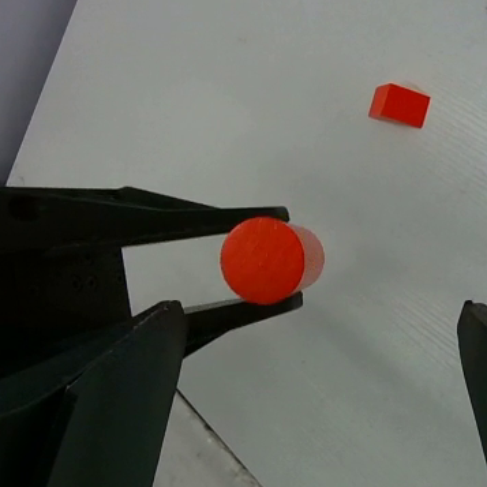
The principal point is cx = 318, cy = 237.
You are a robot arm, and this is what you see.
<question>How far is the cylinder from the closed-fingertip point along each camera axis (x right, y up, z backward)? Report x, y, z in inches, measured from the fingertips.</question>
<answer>[-0.5, 0.6, -0.1]</answer>
